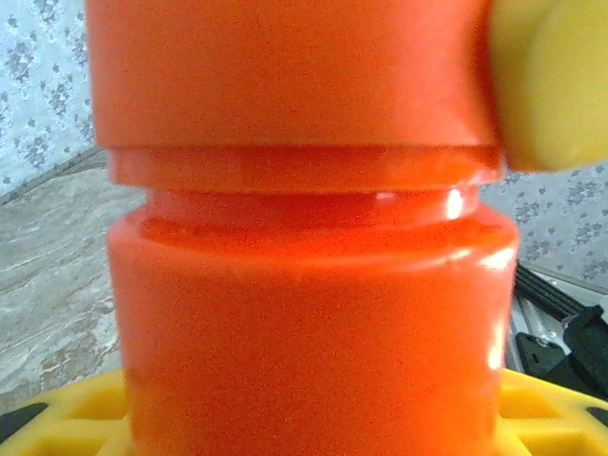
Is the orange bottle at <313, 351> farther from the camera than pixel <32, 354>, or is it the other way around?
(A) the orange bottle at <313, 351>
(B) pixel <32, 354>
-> (B)
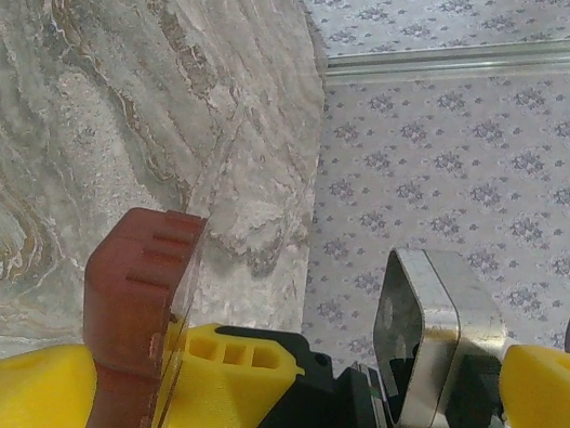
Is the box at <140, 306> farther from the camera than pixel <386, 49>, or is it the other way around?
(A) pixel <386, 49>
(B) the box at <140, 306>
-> (A)
